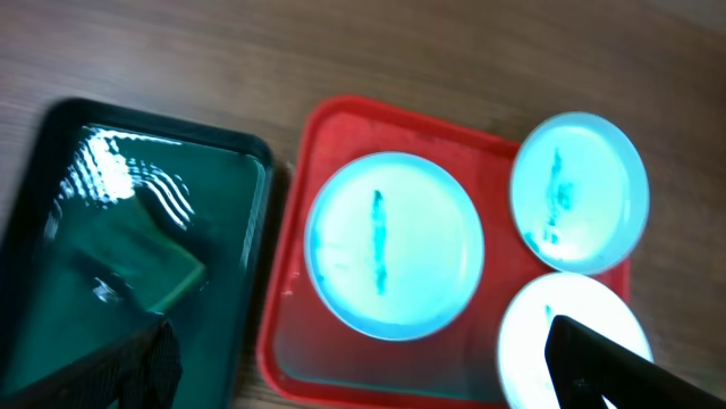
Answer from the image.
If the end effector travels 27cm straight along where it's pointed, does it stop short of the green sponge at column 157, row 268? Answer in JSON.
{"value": false}
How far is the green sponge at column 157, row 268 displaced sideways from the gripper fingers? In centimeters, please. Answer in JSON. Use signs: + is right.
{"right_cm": -18.3}
